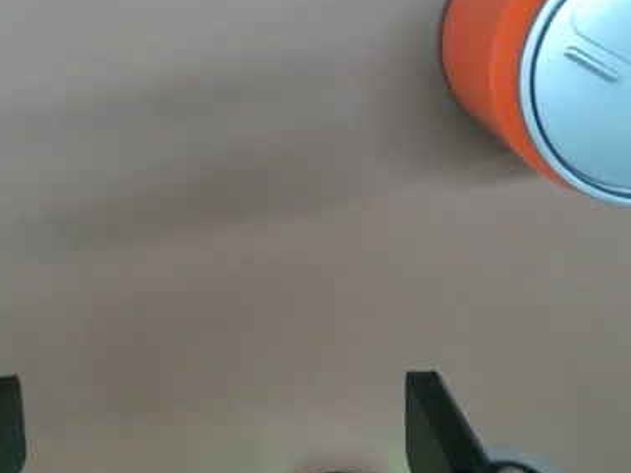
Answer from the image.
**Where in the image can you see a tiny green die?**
I'd need a view that shows the tiny green die, and this one doesn't.

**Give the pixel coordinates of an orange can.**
(608, 59)

